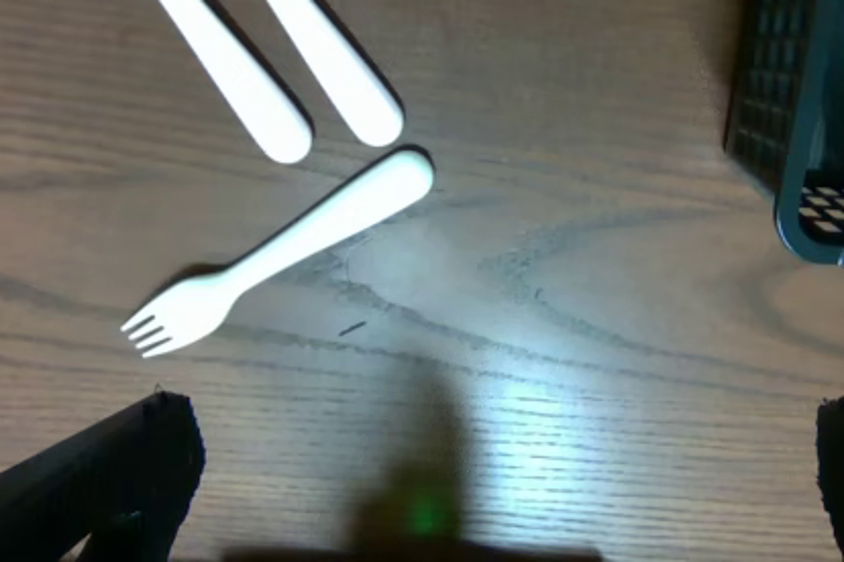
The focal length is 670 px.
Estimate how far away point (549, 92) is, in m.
0.287
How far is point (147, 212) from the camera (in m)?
0.289
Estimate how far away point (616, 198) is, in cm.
30.0
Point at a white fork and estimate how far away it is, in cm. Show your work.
Location: (188, 310)
Opposite edges: (134, 343), (432, 165)
Apparent size = √((432 − 134)² + (343 − 165)²) = 347 px
Real size ≈ 16.0 cm
Depth = focal length × real size ÷ apparent size = 670 × 16.0 ÷ 347 = 30.9 cm
